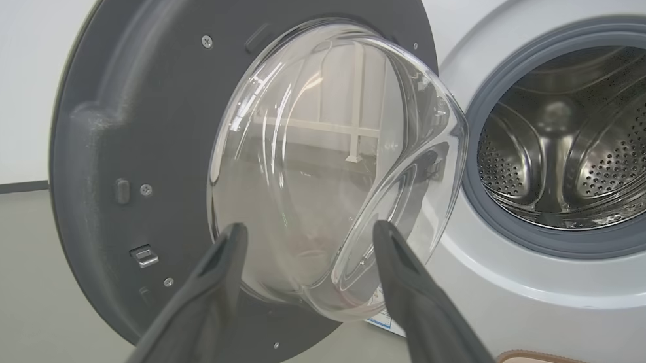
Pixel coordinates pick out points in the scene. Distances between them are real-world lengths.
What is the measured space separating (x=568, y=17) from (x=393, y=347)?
67.6 centimetres

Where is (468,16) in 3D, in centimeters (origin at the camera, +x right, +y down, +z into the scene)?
(21.9, -24.7, 49.5)

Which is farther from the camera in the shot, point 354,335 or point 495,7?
point 354,335

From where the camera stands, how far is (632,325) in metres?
0.499

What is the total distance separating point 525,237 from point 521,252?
3.0 centimetres

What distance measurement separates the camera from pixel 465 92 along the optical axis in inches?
21.56

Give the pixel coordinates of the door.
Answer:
(152,115)

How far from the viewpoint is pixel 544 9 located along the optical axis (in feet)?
1.507

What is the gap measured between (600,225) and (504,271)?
0.168 meters

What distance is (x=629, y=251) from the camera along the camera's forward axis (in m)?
0.491

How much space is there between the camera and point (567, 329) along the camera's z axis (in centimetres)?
55.7

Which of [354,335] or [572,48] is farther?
[354,335]

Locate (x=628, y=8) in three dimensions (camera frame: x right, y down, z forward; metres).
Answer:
(0.389, -0.221, 0.412)

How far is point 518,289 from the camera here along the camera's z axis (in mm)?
578

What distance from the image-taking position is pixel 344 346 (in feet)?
2.295

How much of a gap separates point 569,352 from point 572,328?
2.24 inches

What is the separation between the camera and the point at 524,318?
0.594 meters
